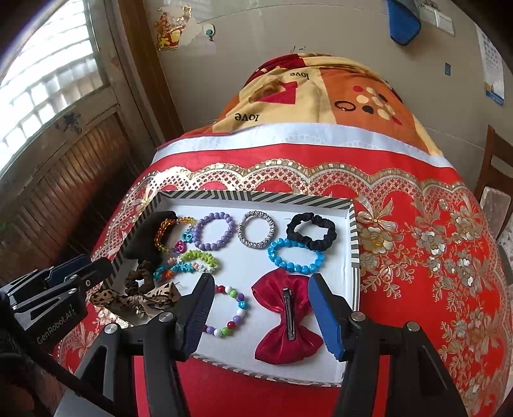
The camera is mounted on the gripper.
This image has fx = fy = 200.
In the frame, which way do you look from the black scrunchie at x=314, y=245 to find the red bow: down or up? -> down
Does the black scrunchie come in narrower than 40 millimetres? -> No
